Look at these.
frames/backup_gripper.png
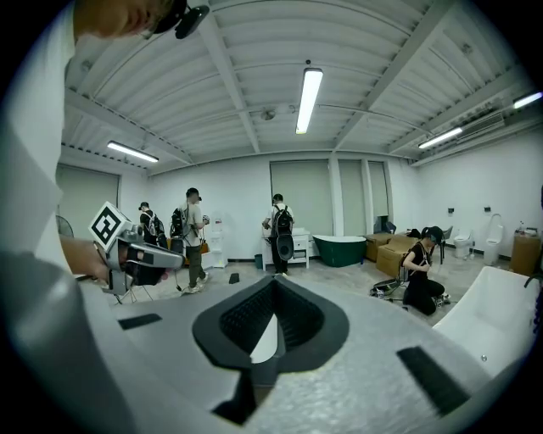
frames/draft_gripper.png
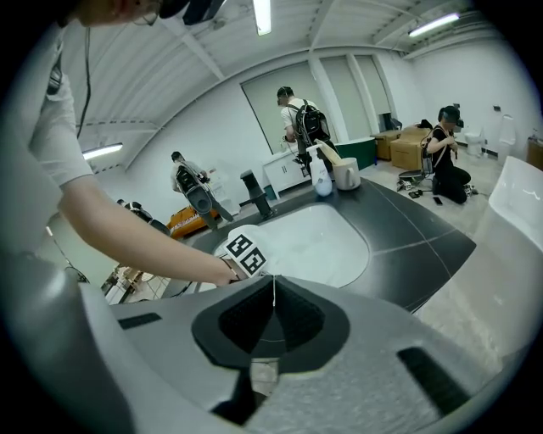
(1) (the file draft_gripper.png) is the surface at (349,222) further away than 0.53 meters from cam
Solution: no
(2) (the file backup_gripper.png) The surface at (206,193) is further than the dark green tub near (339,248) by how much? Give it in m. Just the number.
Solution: 0.9
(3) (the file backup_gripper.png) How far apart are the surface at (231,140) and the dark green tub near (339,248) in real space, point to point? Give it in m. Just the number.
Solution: 3.4
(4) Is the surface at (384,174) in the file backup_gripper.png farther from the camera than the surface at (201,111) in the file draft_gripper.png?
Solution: yes
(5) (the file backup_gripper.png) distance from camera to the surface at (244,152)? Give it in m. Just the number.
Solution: 3.1
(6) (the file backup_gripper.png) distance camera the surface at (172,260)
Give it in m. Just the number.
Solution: 0.2
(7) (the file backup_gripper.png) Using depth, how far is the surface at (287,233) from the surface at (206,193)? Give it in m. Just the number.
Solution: 2.5
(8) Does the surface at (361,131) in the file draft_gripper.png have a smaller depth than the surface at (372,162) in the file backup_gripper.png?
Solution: yes
